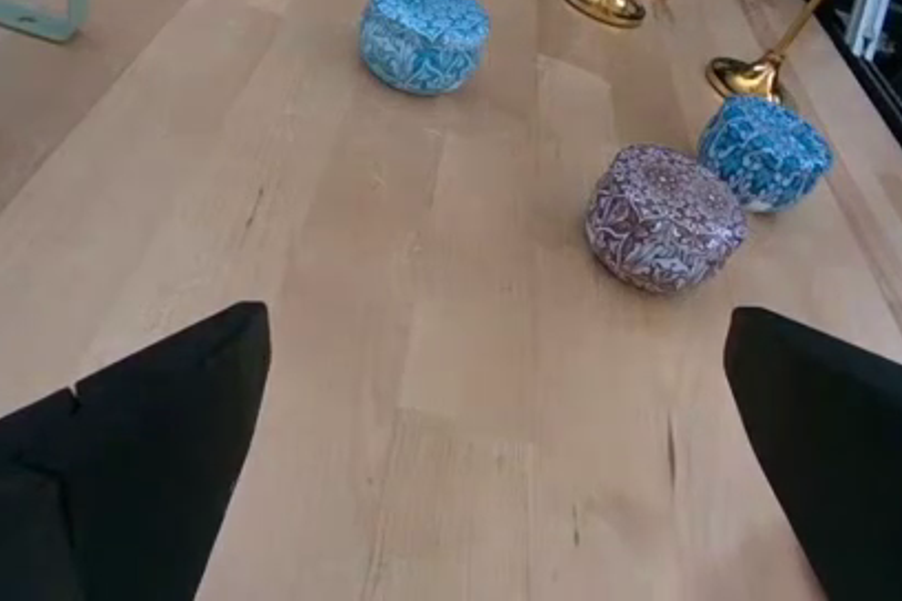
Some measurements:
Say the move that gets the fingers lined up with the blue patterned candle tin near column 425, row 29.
Left by 13mm and up by 20mm

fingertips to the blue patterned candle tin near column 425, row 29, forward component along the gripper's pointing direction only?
~249mm

